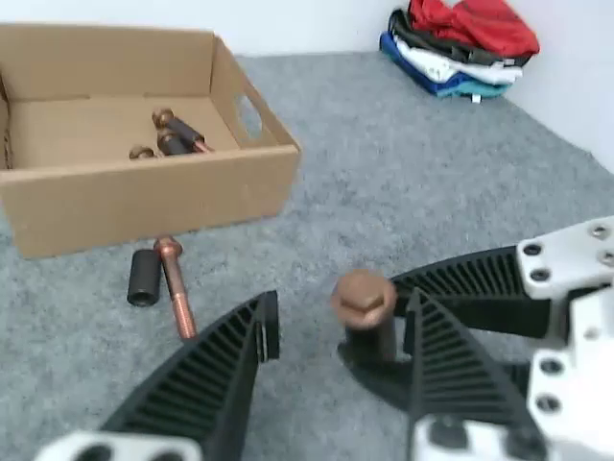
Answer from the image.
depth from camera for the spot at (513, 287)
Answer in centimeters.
The estimated depth of the spot at (513, 287) from the camera is 14.1 centimeters.
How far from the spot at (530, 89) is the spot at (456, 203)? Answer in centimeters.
The 3D distance between the spot at (456, 203) and the spot at (530, 89) comes to 33.1 centimeters.
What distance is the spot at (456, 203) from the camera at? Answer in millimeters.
The range from the camera to the spot at (456, 203) is 444 millimeters.
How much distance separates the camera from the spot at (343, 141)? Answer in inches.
Seen from the camera, the spot at (343, 141) lies at a depth of 18.5 inches.
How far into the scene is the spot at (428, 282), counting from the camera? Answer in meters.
From the lens, the spot at (428, 282) is about 0.160 meters away.
